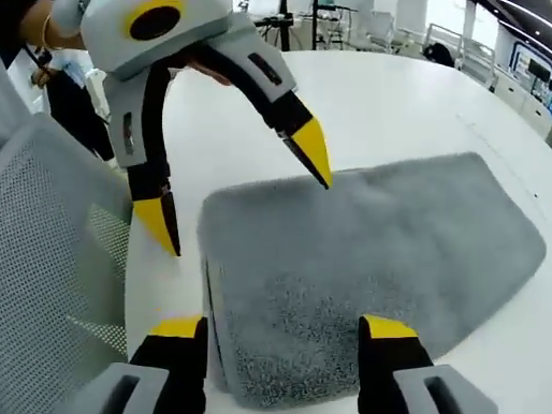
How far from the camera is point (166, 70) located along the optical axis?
0.387 ft

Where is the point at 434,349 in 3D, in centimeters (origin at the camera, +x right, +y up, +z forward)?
(10.7, -9.3, 10.2)

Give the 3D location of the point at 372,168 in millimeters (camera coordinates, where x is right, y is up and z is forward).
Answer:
(95, 39, 211)

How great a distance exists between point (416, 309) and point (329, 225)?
9.2 cm

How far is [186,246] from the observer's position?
0.617 feet

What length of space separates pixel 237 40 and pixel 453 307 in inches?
9.13

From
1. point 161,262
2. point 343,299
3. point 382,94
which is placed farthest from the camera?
point 382,94

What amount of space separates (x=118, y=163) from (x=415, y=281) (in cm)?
21.9

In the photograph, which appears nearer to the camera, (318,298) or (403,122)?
(318,298)

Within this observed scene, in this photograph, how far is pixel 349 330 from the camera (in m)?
0.12

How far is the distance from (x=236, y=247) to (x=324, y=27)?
2.40 m

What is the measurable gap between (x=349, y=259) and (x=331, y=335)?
5.6 cm

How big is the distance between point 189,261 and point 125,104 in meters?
0.13

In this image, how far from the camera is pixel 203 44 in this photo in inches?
4.17

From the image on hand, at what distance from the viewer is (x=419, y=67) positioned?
56.8 cm

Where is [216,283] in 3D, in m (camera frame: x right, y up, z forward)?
(-0.041, -0.052, 0.147)

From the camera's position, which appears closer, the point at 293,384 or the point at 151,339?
the point at 151,339

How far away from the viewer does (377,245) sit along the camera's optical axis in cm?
15.8

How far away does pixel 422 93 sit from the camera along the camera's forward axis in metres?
0.39

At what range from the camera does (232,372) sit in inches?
4.28

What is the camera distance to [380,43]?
90.59 inches

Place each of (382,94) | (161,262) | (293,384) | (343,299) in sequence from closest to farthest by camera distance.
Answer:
(293,384)
(343,299)
(161,262)
(382,94)

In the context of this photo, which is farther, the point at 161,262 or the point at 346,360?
the point at 161,262
